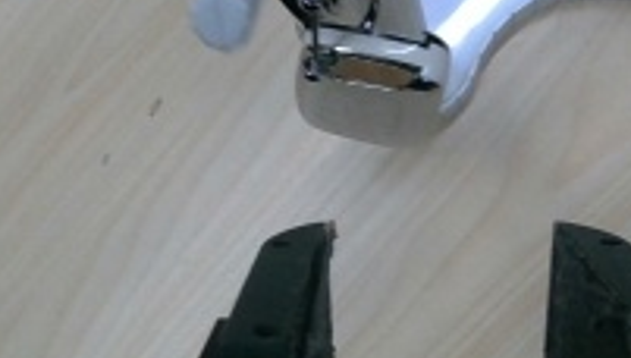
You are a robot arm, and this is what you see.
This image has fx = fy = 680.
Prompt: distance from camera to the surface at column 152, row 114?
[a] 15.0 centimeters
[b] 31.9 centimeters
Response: b

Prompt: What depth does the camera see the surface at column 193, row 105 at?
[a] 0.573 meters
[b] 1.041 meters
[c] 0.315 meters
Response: c

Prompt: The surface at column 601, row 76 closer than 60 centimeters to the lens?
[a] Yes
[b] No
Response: a

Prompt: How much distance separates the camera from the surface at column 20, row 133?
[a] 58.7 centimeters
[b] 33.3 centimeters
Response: b

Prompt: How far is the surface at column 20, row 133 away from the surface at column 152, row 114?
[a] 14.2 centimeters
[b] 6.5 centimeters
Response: b

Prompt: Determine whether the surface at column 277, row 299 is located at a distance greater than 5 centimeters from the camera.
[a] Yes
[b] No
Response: a

